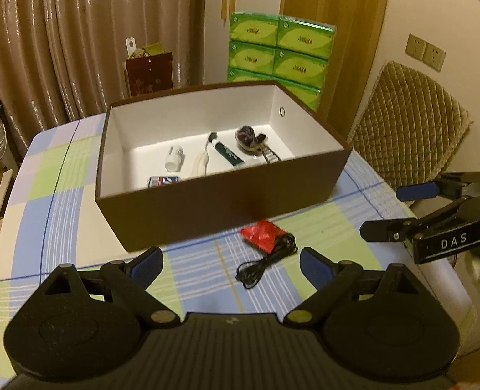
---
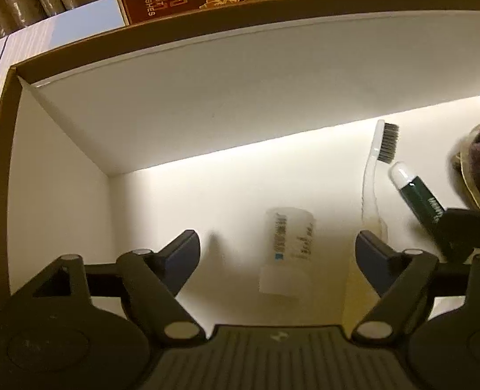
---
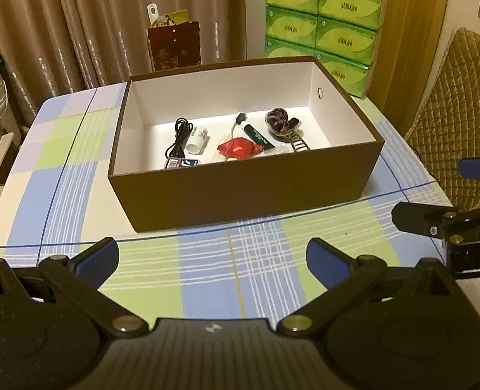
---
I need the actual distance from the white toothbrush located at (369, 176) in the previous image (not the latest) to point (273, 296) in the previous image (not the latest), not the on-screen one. 9.7 cm
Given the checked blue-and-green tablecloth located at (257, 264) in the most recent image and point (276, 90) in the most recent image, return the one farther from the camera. Point (276, 90) in the most recent image
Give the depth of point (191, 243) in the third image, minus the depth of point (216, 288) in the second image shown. 19.2 cm
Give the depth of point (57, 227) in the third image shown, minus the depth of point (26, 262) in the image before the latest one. 28.8 cm
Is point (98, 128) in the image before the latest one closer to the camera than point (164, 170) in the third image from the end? Yes
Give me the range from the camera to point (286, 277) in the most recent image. 34.8 cm
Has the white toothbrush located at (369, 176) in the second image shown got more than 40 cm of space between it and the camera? No
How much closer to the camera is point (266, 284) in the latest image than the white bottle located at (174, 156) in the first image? 6.8 cm
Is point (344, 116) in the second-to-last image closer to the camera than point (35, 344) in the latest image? No
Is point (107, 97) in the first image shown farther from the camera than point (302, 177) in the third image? Yes
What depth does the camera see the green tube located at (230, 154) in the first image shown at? 44.8 cm
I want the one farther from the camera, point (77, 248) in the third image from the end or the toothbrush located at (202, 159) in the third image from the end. The toothbrush located at (202, 159) in the third image from the end
